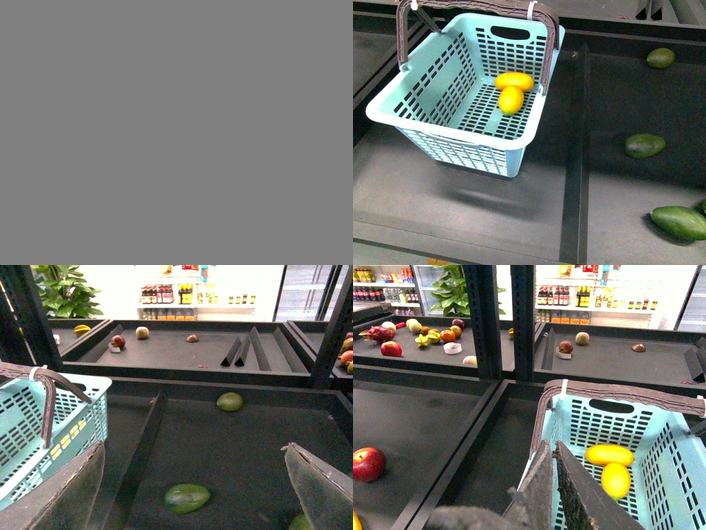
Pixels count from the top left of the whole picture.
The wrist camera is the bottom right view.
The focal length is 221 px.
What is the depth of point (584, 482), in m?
0.073
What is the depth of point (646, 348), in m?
1.346
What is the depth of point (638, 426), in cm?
54.2
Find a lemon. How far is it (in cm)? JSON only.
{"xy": [616, 480], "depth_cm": 47.5}
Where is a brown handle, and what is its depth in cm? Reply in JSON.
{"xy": [618, 394], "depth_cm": 33.5}
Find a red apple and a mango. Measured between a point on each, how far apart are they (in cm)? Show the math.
Red apple: pixel (368, 463), depth ≈ 52.7 cm
Mango: pixel (609, 454), depth ≈ 53.9 cm
Offset across the image ≈ 58.8 cm
Depth offset = 53.9 - 52.7 = 1.2 cm
Straight-line distance = √(offset across the image² + depth offset²) = √(58.8² + 1.2²) = 58.8 cm
